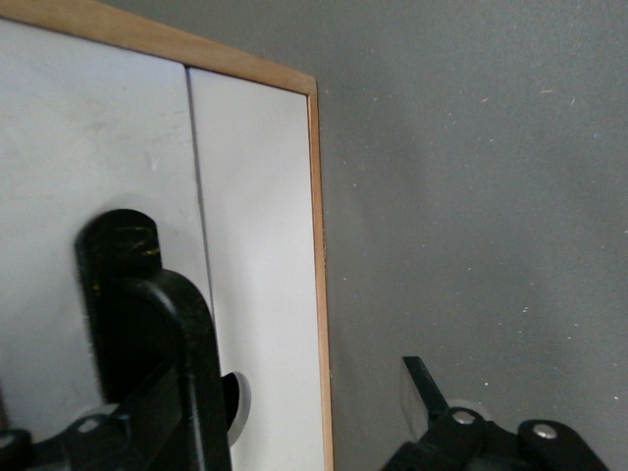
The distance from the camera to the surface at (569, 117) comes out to 193 millimetres.
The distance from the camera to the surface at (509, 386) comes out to 234 millimetres.
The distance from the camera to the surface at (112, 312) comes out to 122 millimetres.
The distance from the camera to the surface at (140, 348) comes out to 127 millimetres.
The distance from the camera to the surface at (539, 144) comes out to 201 millimetres.
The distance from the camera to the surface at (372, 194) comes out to 249 millimetres.
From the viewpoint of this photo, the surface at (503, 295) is 225 millimetres away.
